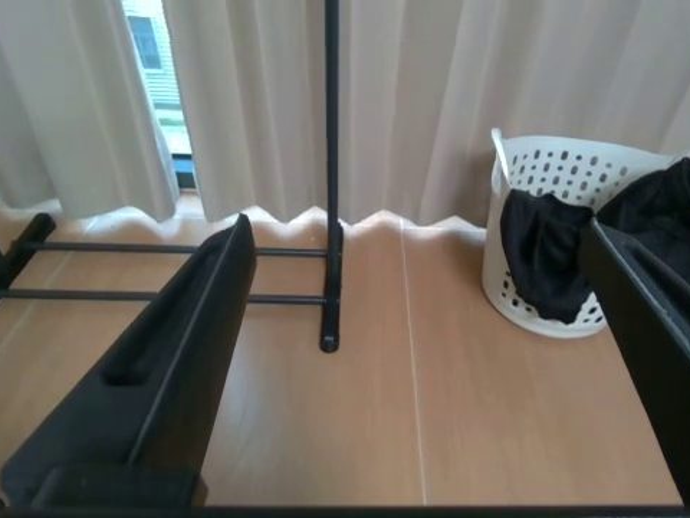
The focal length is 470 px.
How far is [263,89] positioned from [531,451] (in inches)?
35.84

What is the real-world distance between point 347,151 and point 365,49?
237 mm

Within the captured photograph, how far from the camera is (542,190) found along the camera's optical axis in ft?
3.759

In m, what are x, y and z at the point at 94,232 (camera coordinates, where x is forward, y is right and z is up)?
(1.283, -0.659, 0.071)

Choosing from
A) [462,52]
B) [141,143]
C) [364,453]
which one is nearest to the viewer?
[364,453]

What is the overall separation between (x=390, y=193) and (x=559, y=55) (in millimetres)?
531

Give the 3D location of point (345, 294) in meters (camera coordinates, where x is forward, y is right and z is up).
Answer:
(1.126, 0.002, -0.084)

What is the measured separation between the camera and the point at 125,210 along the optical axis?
53.02 inches

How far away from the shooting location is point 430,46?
3.235 feet

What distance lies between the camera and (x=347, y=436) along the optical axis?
0.850m

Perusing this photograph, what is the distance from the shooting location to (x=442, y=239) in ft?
4.248

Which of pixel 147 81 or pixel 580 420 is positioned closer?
pixel 580 420

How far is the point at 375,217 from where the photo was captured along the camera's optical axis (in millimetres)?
1345

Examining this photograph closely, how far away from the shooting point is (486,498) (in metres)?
0.762

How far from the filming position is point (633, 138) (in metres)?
1.098

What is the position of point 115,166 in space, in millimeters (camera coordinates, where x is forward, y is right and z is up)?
(1231, -580, 236)

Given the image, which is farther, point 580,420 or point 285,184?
point 285,184

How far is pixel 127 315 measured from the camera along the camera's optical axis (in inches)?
42.25

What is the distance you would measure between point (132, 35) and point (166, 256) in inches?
19.99

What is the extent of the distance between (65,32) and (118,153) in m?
0.282

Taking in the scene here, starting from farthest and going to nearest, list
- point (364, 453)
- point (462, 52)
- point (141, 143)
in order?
point (141, 143)
point (462, 52)
point (364, 453)

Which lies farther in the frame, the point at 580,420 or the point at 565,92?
the point at 565,92

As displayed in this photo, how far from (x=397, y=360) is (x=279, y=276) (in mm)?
369
